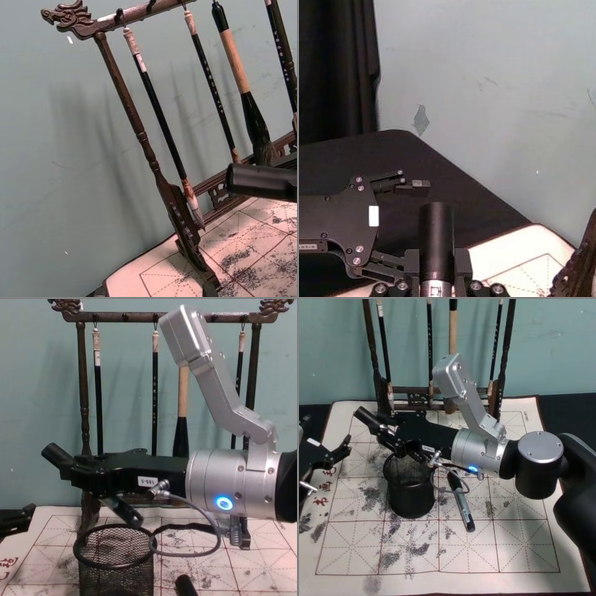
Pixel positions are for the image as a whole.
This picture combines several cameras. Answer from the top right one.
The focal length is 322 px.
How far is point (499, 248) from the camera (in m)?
0.425
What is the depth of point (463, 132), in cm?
60.6
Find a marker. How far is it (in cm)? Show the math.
Pixel: (436, 247)
Edge pixels: (419, 263), (454, 263)
Span in the image = 454 - 419 = 35 px
Real span ≈ 1.7 cm
Depth = focal length · real span / span in the image = 322 · 1.7 / 35 = 15.6 cm
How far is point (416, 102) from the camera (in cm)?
73.9
